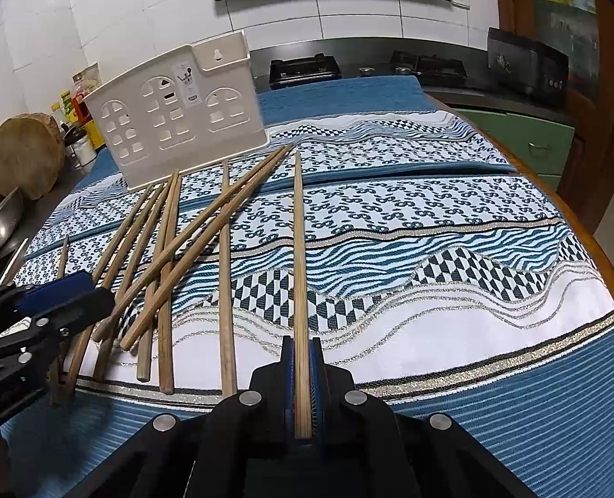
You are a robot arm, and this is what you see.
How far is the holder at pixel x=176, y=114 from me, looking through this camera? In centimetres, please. 24.5
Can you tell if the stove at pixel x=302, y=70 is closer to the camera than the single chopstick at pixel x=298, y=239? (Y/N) N
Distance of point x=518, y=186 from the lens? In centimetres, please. 20.1
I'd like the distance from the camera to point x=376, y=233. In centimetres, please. 17.9
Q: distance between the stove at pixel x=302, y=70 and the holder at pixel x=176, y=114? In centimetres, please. 61.2
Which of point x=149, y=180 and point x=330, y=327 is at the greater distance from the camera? point x=149, y=180
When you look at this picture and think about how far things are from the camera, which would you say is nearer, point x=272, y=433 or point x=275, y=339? point x=272, y=433
